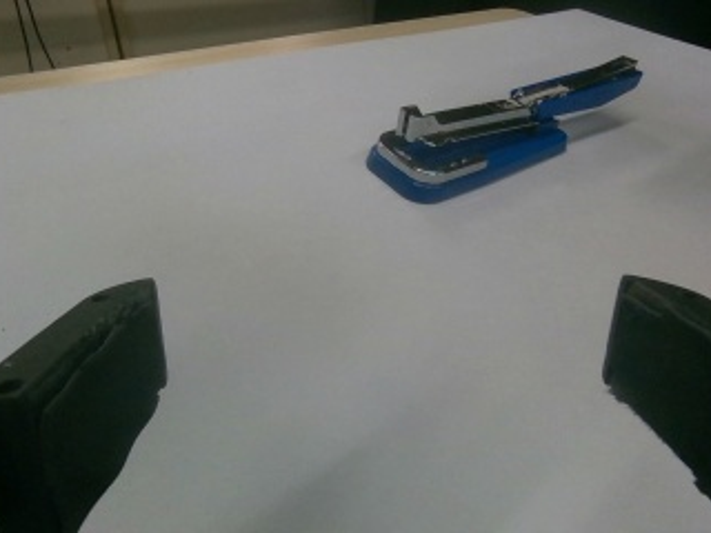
Let me know the depth of the point at (658, 451).
[A] 61.8 centimeters
[B] 32.1 centimeters
[C] 16.7 centimeters
[D] 118.8 centimeters
=> [C] 16.7 centimeters
The point at (176, 229) closer than the point at (63, 394)?
[A] Yes
[B] No
=> [B] No
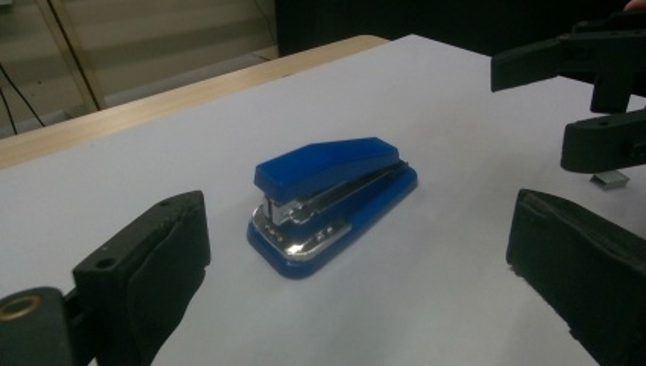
Let me know the depth of the point at (177, 125).
[A] 158.5 centimeters
[B] 32.1 centimeters
[C] 93.1 centimeters
[D] 54.6 centimeters
=> [B] 32.1 centimeters
The point at (35, 26) closer than the point at (121, 263)?
[A] No
[B] Yes
=> [A] No
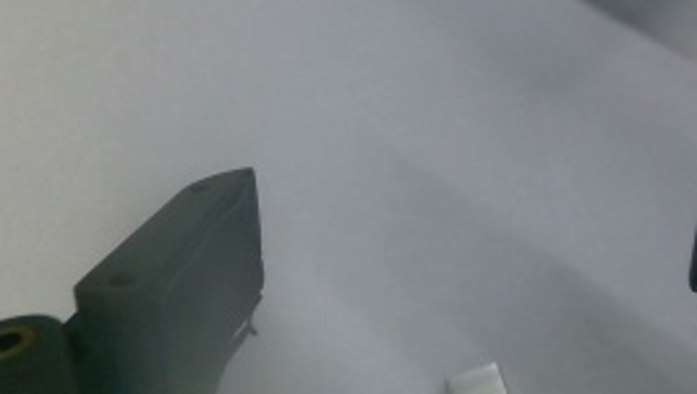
Let me know the depth of the point at (103, 366).
[A] 3.3 centimeters
[B] 14.5 centimeters
[C] 6.9 centimeters
=> [C] 6.9 centimeters
The point at (225, 11) closer than the point at (664, 223)?
[A] Yes
[B] No
=> [B] No
